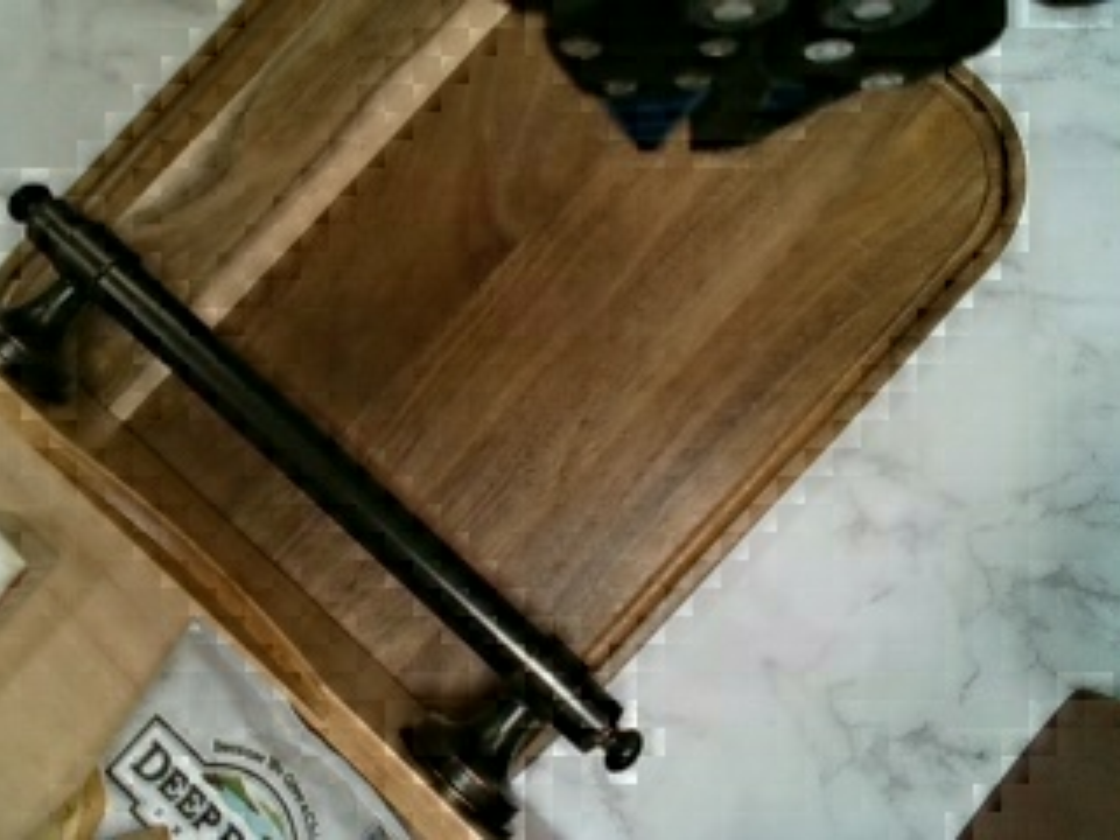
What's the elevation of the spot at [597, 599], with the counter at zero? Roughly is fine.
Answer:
2 cm
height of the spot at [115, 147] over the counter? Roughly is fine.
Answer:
2 cm
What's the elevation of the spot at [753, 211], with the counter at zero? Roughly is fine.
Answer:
2 cm
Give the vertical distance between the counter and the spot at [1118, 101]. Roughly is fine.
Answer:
0 cm
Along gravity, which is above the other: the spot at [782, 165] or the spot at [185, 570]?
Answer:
the spot at [185, 570]
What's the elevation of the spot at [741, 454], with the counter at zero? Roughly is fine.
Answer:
2 cm
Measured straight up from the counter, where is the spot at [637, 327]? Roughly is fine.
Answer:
2 cm
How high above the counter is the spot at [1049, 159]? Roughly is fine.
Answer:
0 cm
